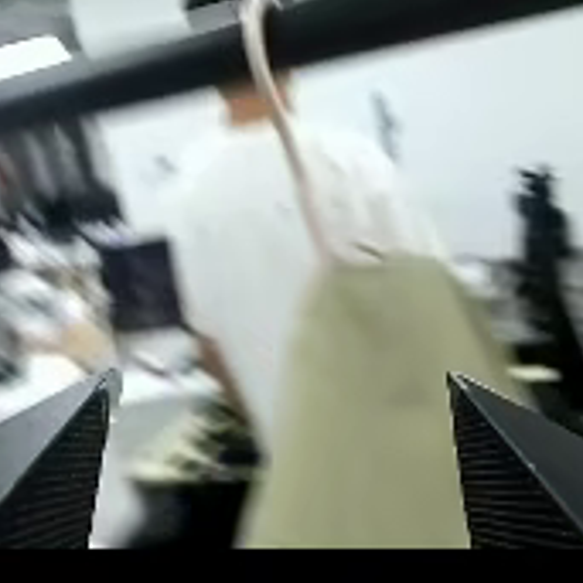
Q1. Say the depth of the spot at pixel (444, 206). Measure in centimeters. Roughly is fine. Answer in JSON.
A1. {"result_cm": 350}

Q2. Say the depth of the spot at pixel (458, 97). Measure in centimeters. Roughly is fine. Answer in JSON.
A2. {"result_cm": 341}

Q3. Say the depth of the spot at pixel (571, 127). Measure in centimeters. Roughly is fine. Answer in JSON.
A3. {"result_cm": 333}

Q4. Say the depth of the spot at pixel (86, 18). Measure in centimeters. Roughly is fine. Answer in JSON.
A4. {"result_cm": 411}

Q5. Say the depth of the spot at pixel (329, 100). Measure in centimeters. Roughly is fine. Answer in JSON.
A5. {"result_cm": 353}

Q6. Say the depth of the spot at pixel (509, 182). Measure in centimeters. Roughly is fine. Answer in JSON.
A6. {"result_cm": 342}

